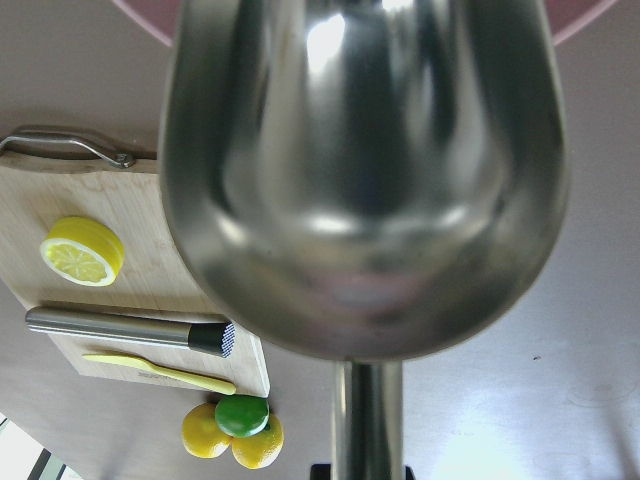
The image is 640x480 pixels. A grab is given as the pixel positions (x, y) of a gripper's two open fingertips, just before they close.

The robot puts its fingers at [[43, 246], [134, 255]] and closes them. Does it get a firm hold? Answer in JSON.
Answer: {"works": true}

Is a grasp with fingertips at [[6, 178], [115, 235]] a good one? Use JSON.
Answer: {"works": false, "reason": "slips"}

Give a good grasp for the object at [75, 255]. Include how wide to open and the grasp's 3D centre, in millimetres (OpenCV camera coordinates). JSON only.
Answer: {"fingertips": [[37, 222], [134, 272]], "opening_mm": 81, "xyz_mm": [-188, 8, 373]}

